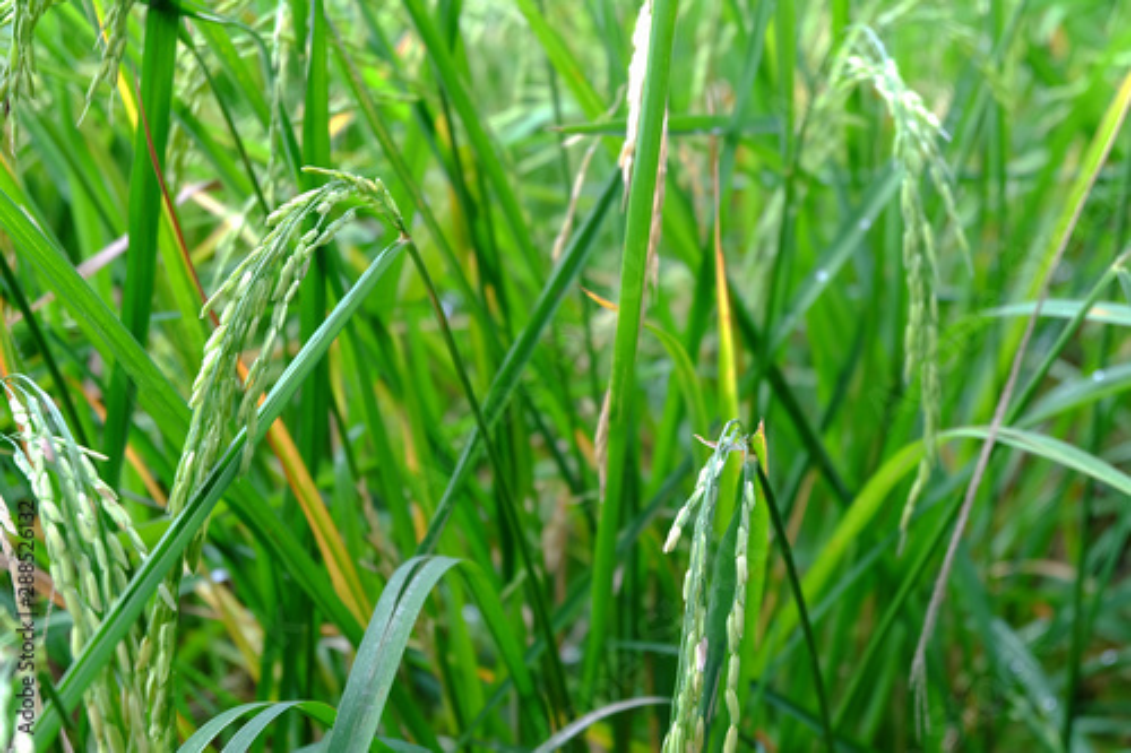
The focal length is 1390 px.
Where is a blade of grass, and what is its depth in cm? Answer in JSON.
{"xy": [200, 509], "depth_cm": 42.7}
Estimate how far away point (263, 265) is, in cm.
42.6
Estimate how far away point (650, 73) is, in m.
0.47
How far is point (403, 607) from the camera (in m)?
0.48
